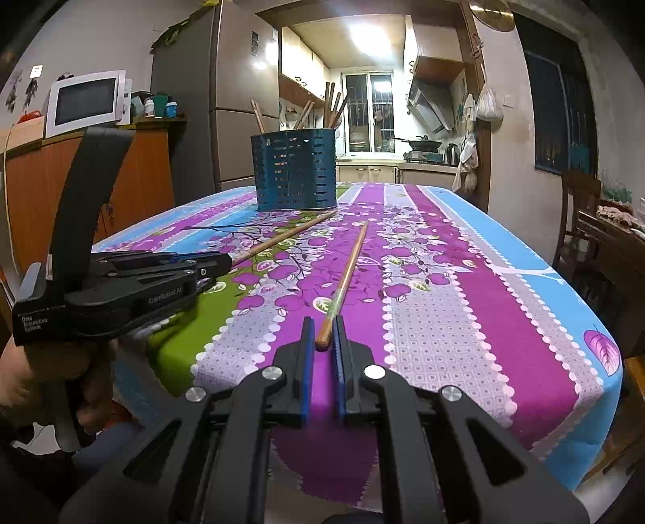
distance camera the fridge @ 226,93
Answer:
Approximately 87.2 centimeters.
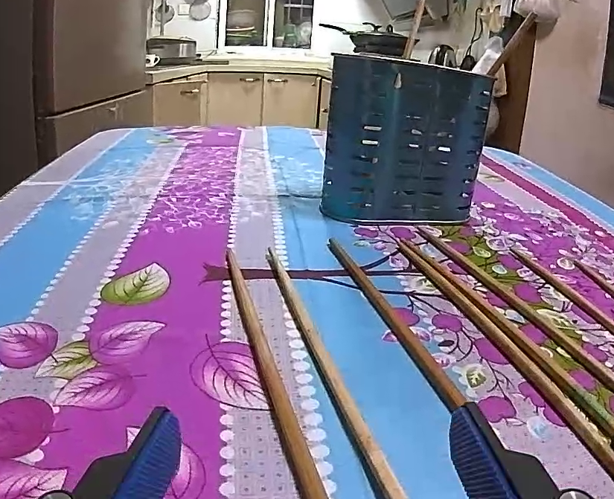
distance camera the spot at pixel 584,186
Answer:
Approximately 165.9 centimeters.
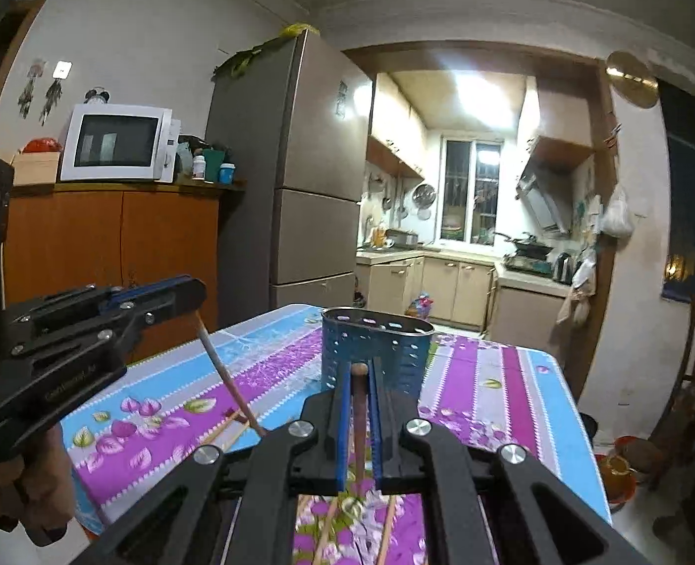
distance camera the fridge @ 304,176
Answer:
Approximately 109.8 centimeters.
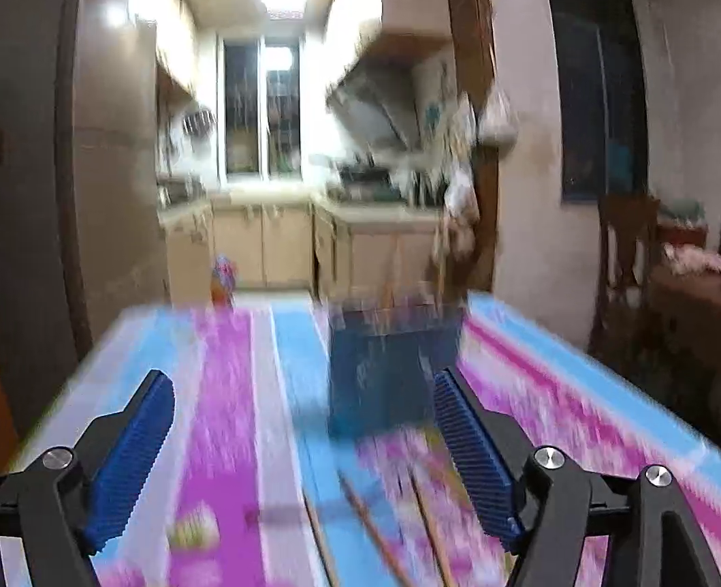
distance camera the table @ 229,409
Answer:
Approximately 47.5 centimeters.
